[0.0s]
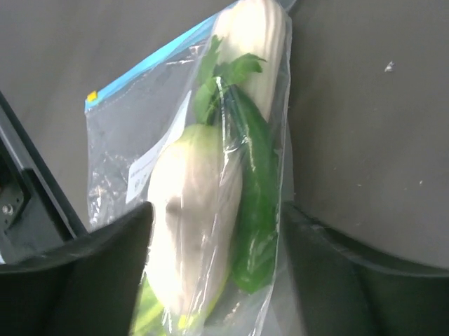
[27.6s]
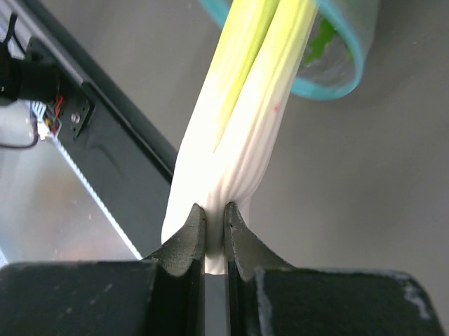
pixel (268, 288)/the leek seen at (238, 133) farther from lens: The leek seen at (238, 133).
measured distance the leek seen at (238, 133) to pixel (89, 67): 38.4 cm.
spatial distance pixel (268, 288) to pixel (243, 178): 10.3 cm.
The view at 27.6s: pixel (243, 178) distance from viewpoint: 13.5 cm.
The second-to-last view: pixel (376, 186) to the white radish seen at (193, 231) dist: 12.3 cm.
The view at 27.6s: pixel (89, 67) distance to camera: 41.9 cm.
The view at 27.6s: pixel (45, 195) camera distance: 50.5 cm.
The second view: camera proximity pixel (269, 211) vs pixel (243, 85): Pixel (243, 85).
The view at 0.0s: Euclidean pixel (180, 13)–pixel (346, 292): 27.8 cm.
